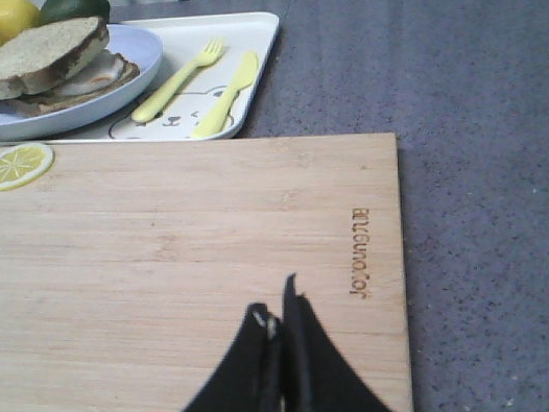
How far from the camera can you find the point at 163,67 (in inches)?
21.46

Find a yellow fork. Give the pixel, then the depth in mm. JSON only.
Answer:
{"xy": [176, 80], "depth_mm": 494}

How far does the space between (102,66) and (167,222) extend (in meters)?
0.22

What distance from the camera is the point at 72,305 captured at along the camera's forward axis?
11.39 inches

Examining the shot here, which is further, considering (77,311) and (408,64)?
(408,64)

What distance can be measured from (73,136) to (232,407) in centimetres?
43.3

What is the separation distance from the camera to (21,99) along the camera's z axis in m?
0.46

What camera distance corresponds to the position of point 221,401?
76mm

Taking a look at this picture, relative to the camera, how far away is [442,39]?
1.690ft

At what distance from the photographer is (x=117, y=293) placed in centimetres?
29.1

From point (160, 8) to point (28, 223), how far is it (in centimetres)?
45.4

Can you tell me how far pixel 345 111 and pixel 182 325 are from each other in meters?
0.25

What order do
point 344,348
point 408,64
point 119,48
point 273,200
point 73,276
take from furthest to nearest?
point 119,48 → point 408,64 → point 273,200 → point 73,276 → point 344,348

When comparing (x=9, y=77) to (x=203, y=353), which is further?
(x=9, y=77)

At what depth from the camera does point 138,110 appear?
0.46 m

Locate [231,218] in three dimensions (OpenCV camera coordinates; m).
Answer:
(-0.028, 0.008, 0.326)

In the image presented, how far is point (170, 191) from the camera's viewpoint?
1.170 ft

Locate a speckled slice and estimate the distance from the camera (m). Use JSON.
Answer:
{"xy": [27, 58], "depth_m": 0.451}

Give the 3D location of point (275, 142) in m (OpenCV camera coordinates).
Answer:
(0.000, -0.048, 0.385)

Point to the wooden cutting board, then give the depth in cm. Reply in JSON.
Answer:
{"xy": [170, 244], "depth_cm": 31.6}
